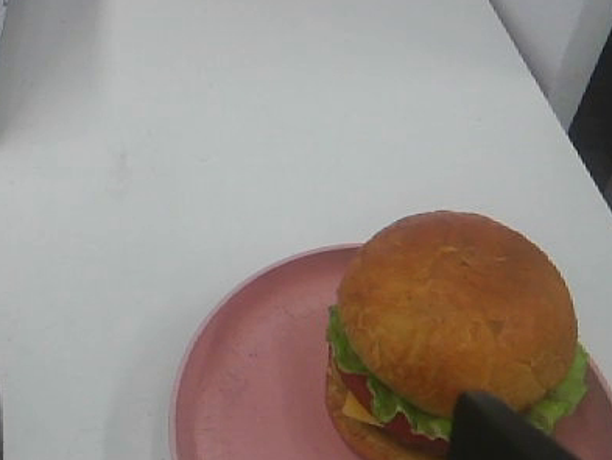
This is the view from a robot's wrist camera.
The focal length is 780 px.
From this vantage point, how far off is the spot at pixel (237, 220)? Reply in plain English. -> About 477 mm from the camera.
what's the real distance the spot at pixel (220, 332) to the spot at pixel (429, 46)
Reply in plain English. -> Roughly 322 mm.
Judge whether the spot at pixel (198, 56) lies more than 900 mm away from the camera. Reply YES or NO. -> NO.
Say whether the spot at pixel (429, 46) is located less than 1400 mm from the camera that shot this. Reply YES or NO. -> YES.
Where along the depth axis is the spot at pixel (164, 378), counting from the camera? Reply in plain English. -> Approximately 396 mm.
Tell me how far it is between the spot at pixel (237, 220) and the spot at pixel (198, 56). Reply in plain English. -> 176 mm
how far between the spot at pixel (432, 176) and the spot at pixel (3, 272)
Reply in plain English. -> approx 272 mm
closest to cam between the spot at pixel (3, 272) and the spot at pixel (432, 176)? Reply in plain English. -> Should be the spot at pixel (3, 272).
